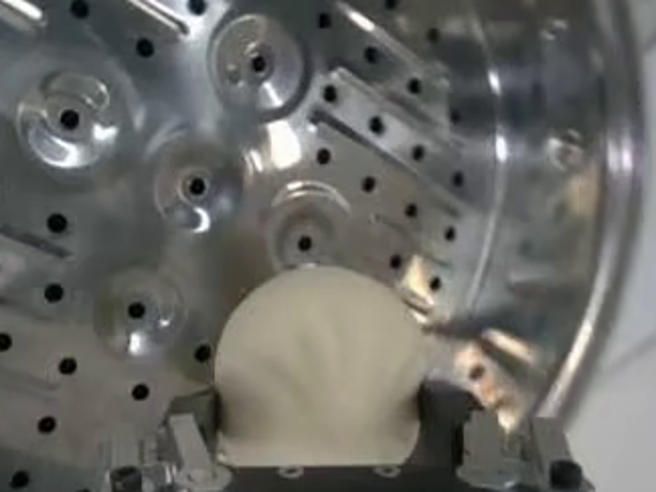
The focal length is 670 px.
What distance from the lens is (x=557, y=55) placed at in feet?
0.855

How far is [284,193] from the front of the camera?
0.264 metres

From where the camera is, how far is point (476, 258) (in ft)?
1.007

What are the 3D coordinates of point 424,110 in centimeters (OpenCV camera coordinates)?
(4.0, -5.7, 28.6)

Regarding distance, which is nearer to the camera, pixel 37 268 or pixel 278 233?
pixel 37 268

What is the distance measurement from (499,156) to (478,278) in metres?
0.055

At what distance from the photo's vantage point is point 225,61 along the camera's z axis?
0.805ft

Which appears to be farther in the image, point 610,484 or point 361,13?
point 610,484

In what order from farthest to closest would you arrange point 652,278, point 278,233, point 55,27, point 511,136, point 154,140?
point 652,278 > point 511,136 > point 278,233 > point 154,140 > point 55,27

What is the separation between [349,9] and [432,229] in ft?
0.325

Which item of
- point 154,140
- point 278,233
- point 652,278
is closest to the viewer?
point 154,140

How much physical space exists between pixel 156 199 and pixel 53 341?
0.063 meters

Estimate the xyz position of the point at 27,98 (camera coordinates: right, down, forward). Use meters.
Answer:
(-0.101, -0.049, 0.218)

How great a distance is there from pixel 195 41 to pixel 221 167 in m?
0.046

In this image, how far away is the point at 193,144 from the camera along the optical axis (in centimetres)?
24.5

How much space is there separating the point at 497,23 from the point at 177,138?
13.9 centimetres

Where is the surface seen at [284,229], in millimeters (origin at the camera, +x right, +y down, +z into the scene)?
(-18, -6, 266)

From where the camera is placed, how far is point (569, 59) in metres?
0.257

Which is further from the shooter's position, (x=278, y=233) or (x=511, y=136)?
(x=511, y=136)

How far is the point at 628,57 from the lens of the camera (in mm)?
241

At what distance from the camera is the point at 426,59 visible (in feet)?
0.927

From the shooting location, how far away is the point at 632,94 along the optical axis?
0.245m

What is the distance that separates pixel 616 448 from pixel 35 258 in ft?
1.499
